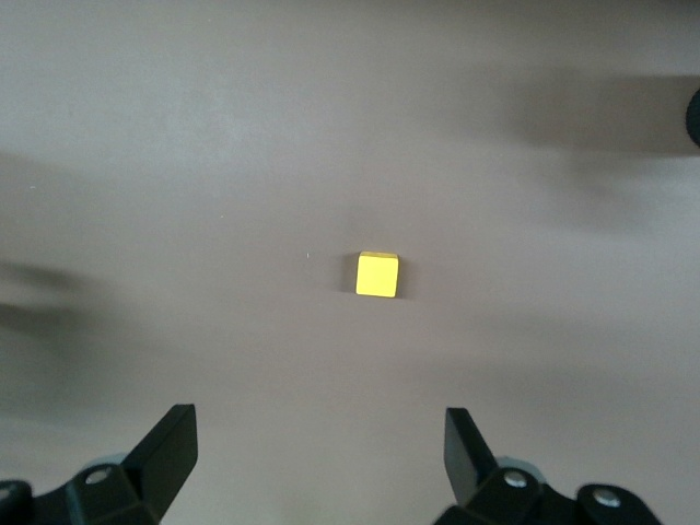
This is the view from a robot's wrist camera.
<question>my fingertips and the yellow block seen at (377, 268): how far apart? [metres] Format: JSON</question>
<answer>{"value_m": 0.376}</answer>
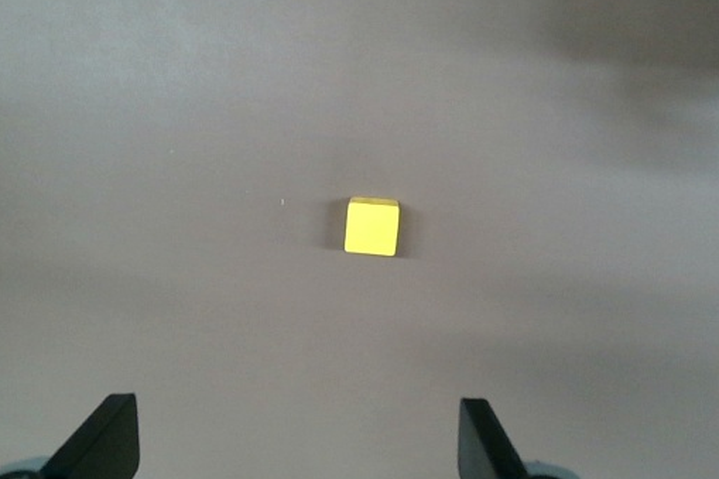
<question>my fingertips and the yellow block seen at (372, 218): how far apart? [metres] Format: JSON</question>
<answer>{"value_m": 0.376}</answer>
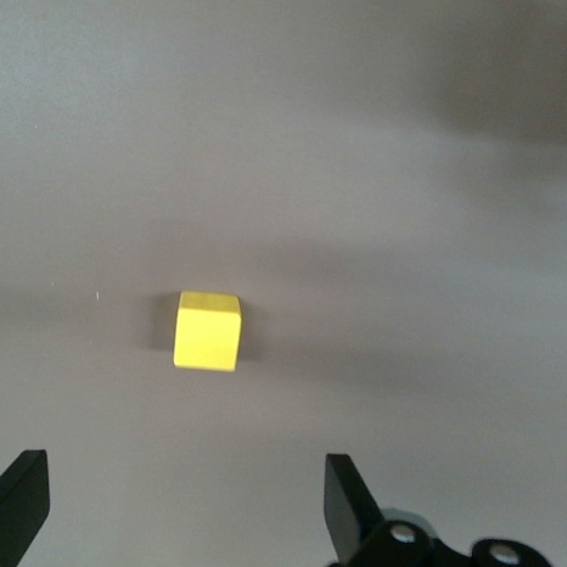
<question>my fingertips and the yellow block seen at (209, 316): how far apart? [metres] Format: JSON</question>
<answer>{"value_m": 0.210}</answer>
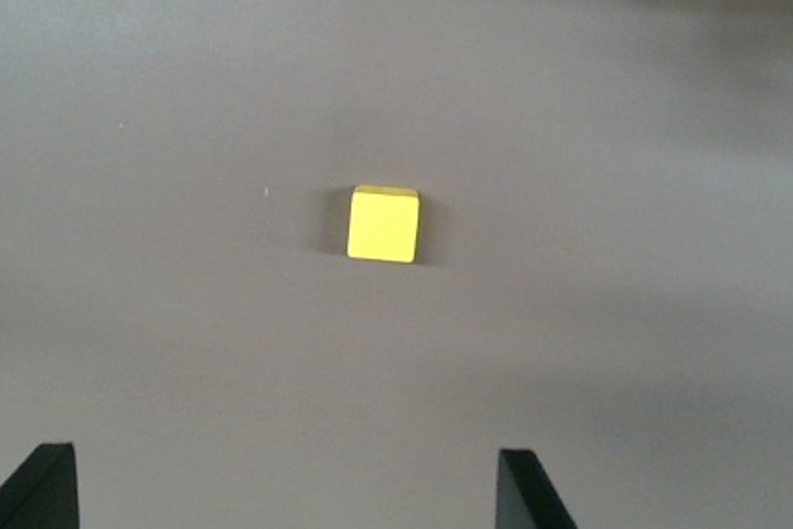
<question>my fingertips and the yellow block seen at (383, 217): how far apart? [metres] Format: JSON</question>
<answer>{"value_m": 0.376}</answer>
